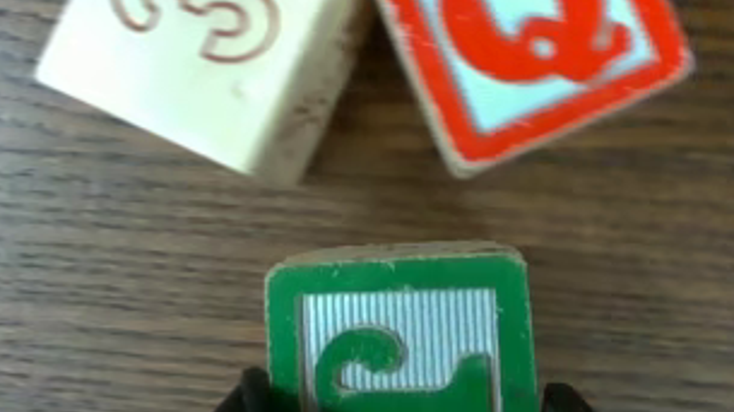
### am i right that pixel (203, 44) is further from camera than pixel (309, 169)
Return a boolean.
false

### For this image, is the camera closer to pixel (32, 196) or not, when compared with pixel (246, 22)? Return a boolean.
false

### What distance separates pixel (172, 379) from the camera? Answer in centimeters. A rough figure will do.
About 12 centimeters from the camera.

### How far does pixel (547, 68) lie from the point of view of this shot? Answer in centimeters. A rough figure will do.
Roughly 9 centimeters.

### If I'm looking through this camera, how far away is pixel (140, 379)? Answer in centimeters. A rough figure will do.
Its depth is about 12 centimeters.

